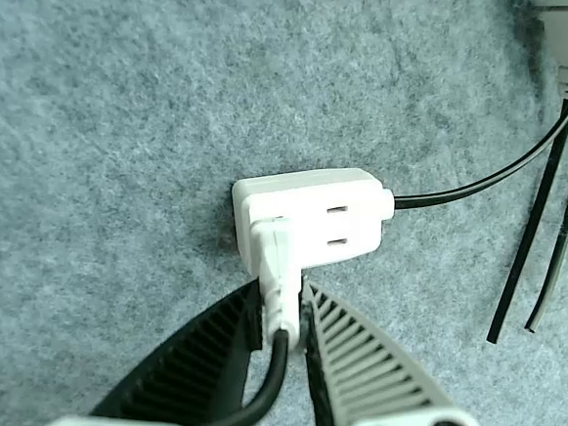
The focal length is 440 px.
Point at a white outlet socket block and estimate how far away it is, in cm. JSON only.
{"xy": [336, 208], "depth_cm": 14.9}
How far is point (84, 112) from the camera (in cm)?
12.5
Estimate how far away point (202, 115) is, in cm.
13.9
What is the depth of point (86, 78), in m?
0.122
